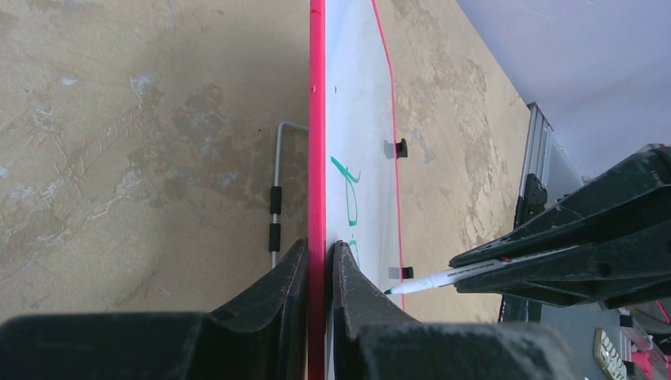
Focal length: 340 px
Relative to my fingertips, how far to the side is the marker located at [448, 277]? Probably 7.9 cm to the right.
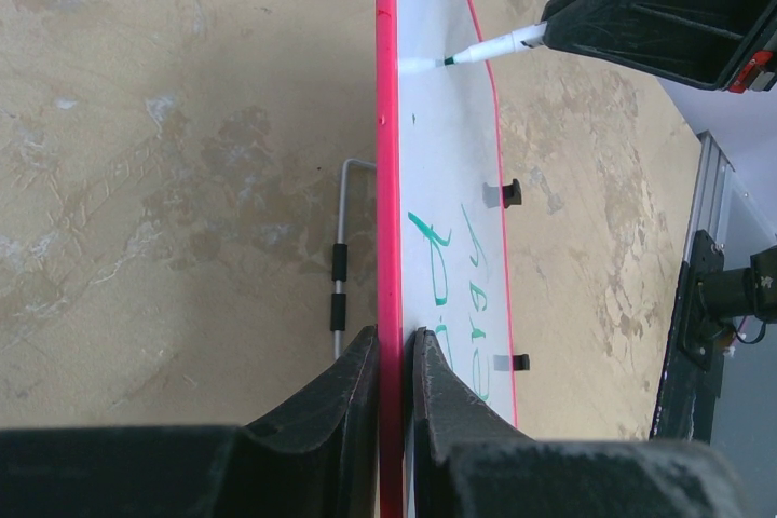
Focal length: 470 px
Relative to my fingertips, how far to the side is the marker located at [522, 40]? Probably 5.4 cm to the right.
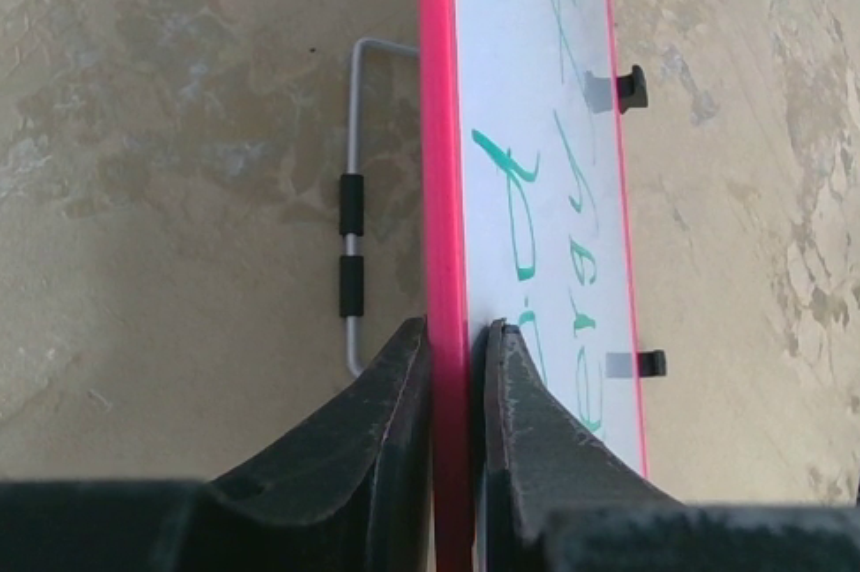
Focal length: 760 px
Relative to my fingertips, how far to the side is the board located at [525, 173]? Probably 1.4 cm to the right.
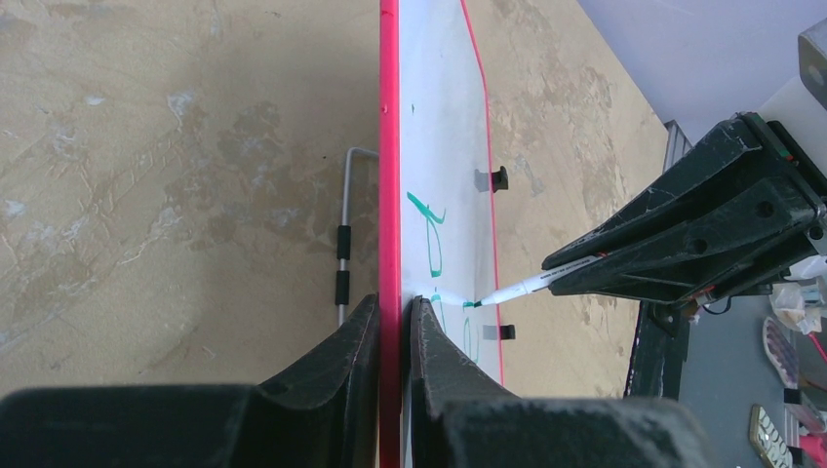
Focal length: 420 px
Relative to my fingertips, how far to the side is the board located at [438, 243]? Probably 1.6 cm to the right.
